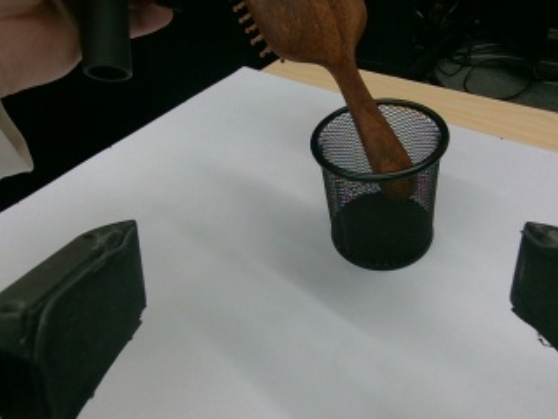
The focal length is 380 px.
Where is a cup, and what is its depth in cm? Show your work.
Pixel: (381, 224)
Edges: (326, 198), (438, 172)
Apparent span = sqrt((438 - 326)**2 + (198 - 172)**2) = 115 px
True span ~ 7.6 cm
Depth = focal length * true span / apparent span = 380 * 7.6 / 115 = 25.1 cm
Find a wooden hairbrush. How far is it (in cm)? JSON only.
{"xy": [309, 30], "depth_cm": 22.2}
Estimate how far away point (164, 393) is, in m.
0.256
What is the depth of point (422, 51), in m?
1.678
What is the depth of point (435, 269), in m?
0.285
